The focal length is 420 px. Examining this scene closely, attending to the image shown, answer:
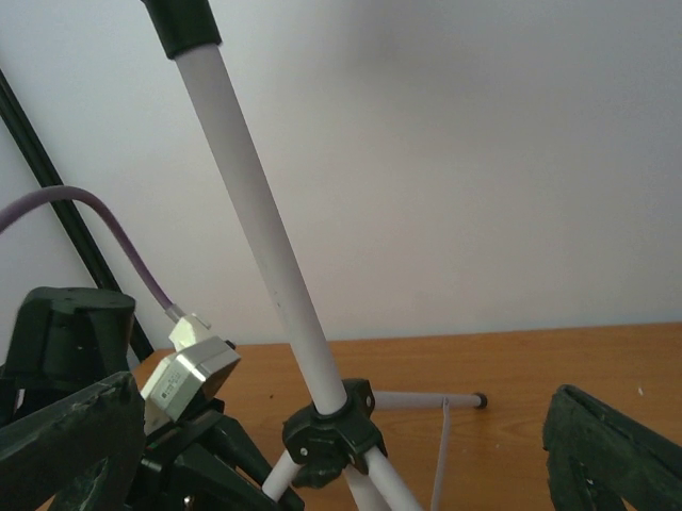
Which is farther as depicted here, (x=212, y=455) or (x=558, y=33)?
(x=558, y=33)

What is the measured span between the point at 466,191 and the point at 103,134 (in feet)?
2.11

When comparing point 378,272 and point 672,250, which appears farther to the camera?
point 378,272

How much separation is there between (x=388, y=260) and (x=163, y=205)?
17.10 inches

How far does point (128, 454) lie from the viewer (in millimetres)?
88

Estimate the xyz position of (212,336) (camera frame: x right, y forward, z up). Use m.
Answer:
(-0.084, 0.273, -0.055)

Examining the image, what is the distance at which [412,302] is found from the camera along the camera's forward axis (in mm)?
678

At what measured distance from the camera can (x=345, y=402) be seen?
0.24m

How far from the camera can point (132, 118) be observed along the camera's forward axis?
716 mm

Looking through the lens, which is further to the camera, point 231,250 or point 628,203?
point 231,250

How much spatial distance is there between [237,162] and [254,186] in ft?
0.04

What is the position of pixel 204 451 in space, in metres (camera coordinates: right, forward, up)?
(-0.084, 0.253, -0.122)

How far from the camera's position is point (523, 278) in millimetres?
596

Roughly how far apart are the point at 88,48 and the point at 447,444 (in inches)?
31.74

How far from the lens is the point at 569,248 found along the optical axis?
0.56 meters

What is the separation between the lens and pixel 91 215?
2.843ft

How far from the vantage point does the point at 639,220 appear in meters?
0.51

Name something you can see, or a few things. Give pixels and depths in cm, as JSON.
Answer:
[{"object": "white upright pole", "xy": [261, 233], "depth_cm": 20.2}, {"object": "hub", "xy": [330, 431], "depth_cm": 22.5}]
